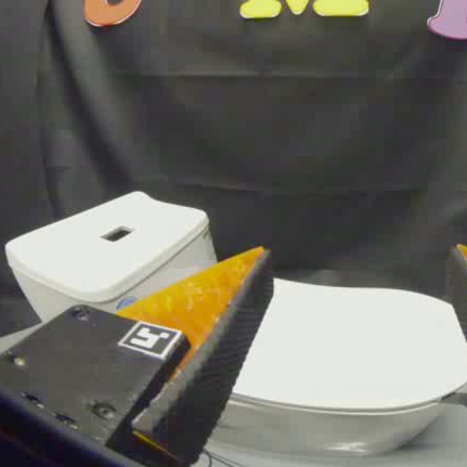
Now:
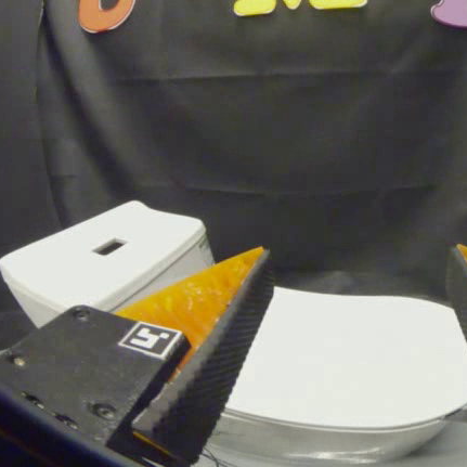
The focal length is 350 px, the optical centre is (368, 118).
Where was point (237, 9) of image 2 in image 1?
[243, 11]
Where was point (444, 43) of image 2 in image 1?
[439, 53]
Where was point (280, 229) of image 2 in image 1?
[274, 226]
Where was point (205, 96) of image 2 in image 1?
[206, 95]
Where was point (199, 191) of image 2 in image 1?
[196, 187]
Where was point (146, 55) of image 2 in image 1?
[150, 51]
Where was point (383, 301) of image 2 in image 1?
[376, 292]
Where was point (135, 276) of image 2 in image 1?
[141, 266]
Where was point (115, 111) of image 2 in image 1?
[115, 105]
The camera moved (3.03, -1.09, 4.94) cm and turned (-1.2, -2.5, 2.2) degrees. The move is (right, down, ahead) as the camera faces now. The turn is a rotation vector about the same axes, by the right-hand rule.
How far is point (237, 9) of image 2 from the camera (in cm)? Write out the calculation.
Match in image 1: (243, 11)
Lens distortion: too large to triangulate
Depth ≈ 92.6 cm
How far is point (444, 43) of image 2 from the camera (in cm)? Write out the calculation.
Match in image 1: (439, 53)
Lens distortion: too large to triangulate
Depth ≈ 100.4 cm
